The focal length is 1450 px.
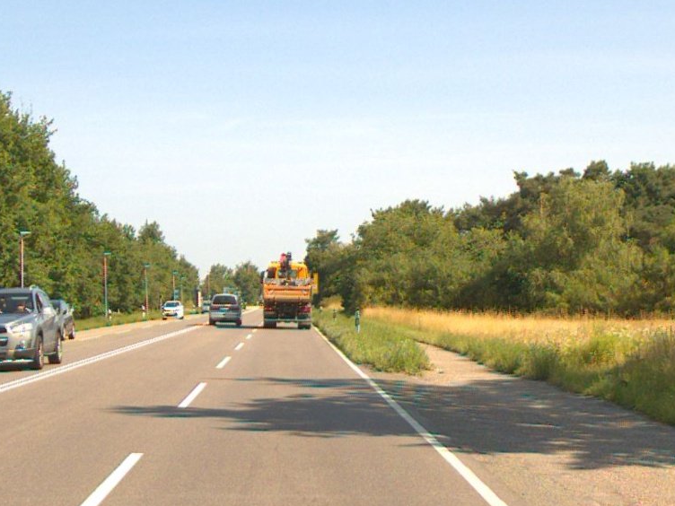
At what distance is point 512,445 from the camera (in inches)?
629

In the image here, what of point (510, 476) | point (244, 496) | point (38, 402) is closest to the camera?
point (244, 496)

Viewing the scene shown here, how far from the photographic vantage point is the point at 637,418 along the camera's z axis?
19940mm

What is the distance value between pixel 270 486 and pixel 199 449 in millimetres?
2840

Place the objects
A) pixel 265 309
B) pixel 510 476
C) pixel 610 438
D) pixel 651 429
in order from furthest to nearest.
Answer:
pixel 265 309
pixel 651 429
pixel 610 438
pixel 510 476

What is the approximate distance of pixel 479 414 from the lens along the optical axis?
20.0 meters

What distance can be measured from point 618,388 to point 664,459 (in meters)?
7.87

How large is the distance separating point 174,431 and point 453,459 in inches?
164

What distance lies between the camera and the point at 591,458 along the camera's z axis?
1493 centimetres

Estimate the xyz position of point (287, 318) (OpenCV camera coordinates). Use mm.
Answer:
(-2592, 3200, 74988)

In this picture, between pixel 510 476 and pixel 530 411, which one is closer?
pixel 510 476

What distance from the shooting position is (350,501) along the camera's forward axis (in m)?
11.0

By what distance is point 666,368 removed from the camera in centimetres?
2324

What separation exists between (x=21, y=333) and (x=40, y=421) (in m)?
13.4

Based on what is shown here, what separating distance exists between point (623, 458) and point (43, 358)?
60.7 feet

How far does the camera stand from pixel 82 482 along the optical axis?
12.1 metres

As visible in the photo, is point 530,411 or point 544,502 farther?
point 530,411

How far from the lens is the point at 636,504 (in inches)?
449

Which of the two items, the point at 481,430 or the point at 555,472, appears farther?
the point at 481,430

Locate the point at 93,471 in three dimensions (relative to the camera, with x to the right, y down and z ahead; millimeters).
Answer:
(-2158, 1845, 12747)

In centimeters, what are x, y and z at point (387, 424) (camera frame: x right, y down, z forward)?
(62, 204, 1795)

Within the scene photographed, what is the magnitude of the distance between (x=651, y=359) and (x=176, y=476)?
48.4 ft

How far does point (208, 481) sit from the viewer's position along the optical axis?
12188 mm
